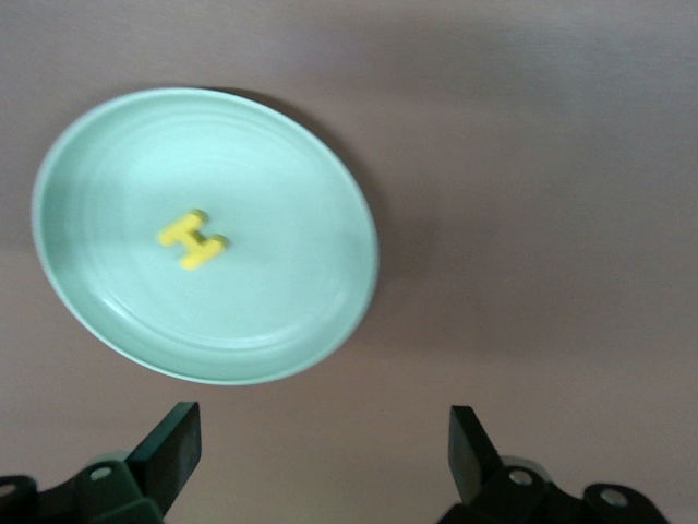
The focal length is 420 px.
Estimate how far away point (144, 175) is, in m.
0.25
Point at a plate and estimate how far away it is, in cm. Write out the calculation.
Location: (158, 158)
Endpoints: (46, 156), (363, 315)
Span in the image = √((363 − 46)² + (315 − 156)²) = 355 px
True span ≈ 19.8 cm
Distance from the camera = focal length × true span ÷ span in the image = 420 × 19.8 ÷ 355 = 23.4 cm
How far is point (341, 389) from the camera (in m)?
0.35
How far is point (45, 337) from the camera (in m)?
0.31
